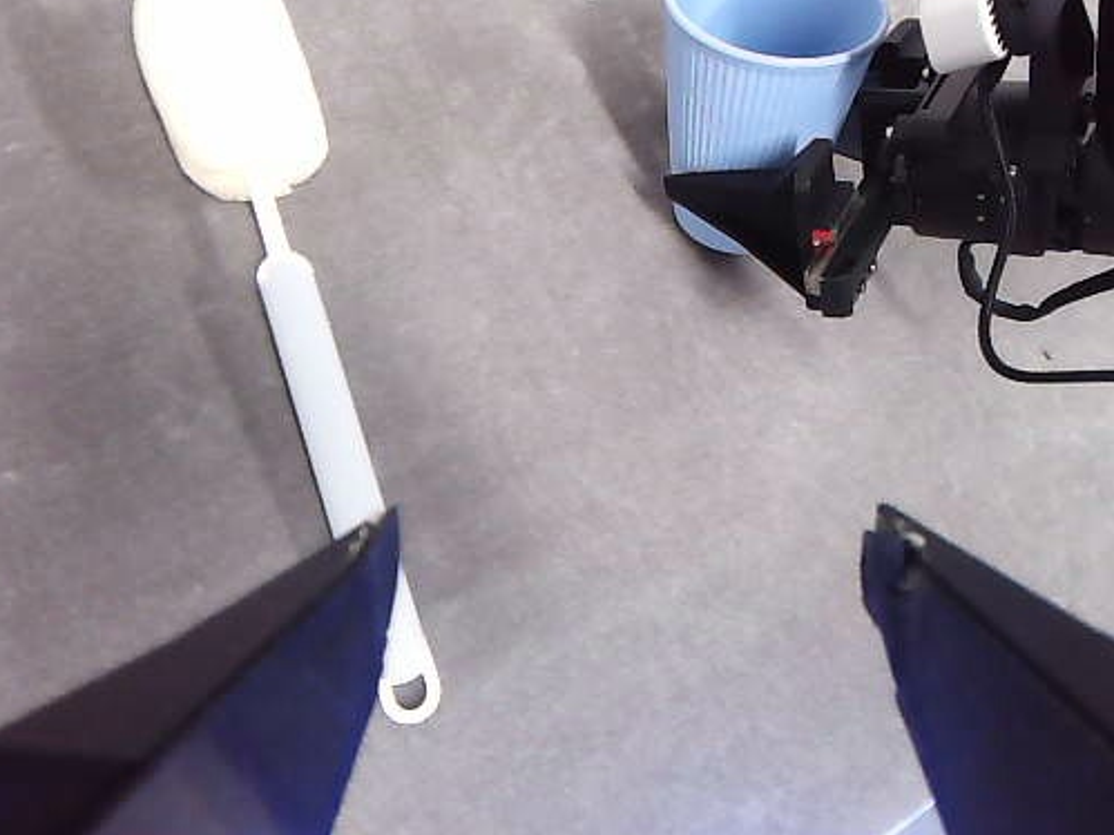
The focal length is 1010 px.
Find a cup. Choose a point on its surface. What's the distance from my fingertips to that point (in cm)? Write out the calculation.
Where the fingertips would meet: at (634, 543), depth ~ 13.3 cm
Cup: at (775, 18), depth ~ 41.9 cm
Ahead = object depth - fingertip depth = 41.9 - 13.3 = 28.6 cm
Right of the fingertips ~ 5.8 cm
Down from the fingertips ~ -15.9 cm
Distance = sqrt(ahead**2 + right**2 + down**2) = sqrt(28.6**2 + 5.8**2 + (-15.9)**2) = 33.2 cm
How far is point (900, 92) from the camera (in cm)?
36.5
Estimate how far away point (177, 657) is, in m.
0.091
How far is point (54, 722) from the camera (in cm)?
8.0
